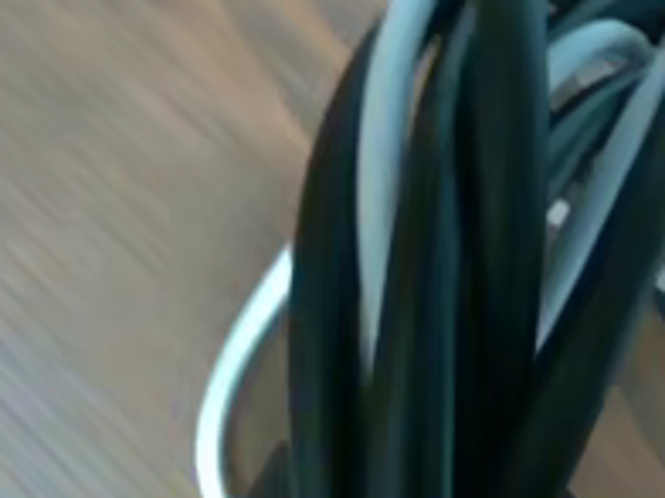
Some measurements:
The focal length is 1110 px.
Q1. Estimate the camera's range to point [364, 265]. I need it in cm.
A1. Point [364, 265] sits about 8.6 centimeters away.

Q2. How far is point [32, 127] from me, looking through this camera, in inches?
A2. Maybe 7.8 inches.

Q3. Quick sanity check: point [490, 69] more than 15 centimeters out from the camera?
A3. No.

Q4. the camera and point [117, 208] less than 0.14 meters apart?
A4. No.

